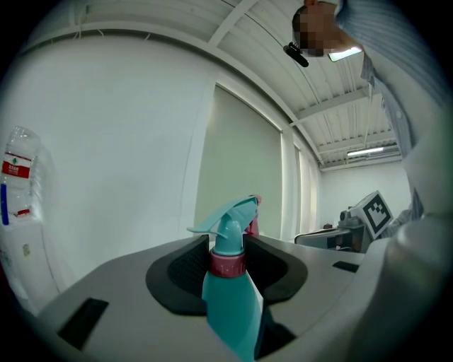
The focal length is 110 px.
(1) So how far away from us is pixel column 296, row 218 in this picture?
Solution: Approximately 167.2 centimeters.
(2) closer to camera: pixel column 305, row 204 or pixel column 241, row 245?
Solution: Pixel column 241, row 245.
(3) What's the depth of pixel column 265, row 108 in this frame?
Solution: Approximately 146.4 centimeters.
(4) Check which of pixel column 220, row 164 and pixel column 165, row 181 is farther from the camera.
Solution: Pixel column 220, row 164.
(5) distance from camera to pixel column 166, row 239?
Solution: Approximately 53.4 centimeters.
(6) Estimate the true distance between pixel column 165, row 181 and pixel column 305, row 204.
Solution: Approximately 298.7 centimeters.
